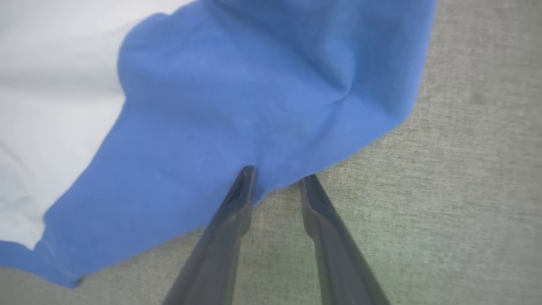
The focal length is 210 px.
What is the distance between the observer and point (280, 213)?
0.108m

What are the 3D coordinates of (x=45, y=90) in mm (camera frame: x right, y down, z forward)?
(-135, -37, 122)

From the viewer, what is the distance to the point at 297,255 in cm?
10.5

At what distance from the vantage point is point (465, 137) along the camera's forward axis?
96mm

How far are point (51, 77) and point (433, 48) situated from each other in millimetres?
207

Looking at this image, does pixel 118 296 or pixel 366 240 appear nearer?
pixel 366 240

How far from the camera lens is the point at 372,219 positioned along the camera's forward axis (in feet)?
0.327

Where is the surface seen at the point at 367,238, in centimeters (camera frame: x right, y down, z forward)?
(4.5, 4.0, 9.9)

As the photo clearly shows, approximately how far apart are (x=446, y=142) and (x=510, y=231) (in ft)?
0.153

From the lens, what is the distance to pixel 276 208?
108 mm

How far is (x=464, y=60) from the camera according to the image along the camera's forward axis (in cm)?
9.9

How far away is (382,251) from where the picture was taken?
0.320ft

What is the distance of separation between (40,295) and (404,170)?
9.11 inches

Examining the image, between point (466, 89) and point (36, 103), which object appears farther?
point (36, 103)

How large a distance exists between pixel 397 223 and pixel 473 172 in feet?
0.134

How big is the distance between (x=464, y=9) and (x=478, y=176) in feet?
0.264

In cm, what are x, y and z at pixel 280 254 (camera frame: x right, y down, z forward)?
(0.5, 5.1, 10.6)

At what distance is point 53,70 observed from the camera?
4.63 inches

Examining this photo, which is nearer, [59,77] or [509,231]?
[509,231]

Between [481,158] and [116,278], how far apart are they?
0.200 metres

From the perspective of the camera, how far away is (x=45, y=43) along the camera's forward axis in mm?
118
